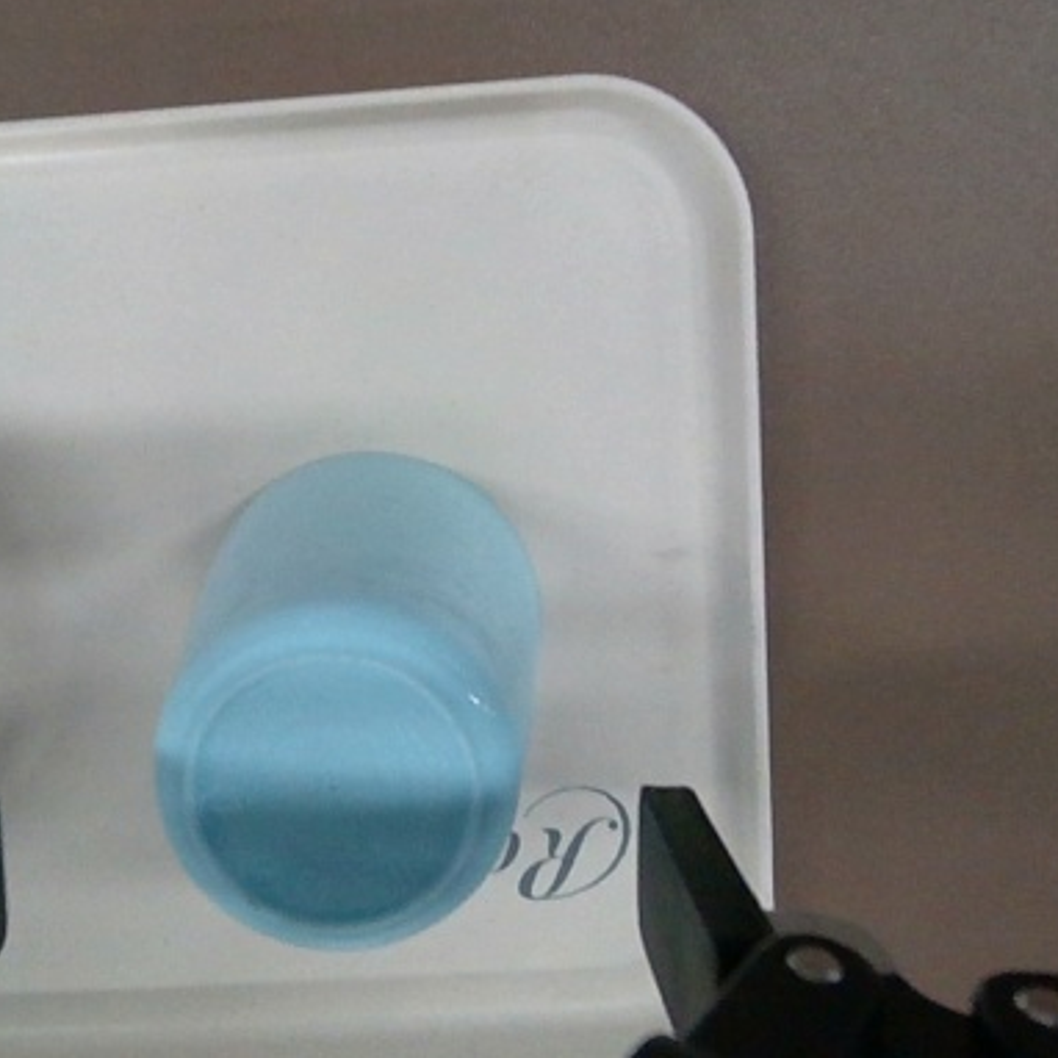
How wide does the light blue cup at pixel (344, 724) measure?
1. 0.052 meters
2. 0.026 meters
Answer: 1.
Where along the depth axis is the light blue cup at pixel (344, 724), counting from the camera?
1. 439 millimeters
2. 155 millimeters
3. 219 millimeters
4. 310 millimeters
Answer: 2.
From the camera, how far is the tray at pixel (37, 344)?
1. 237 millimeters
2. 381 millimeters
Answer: 1.
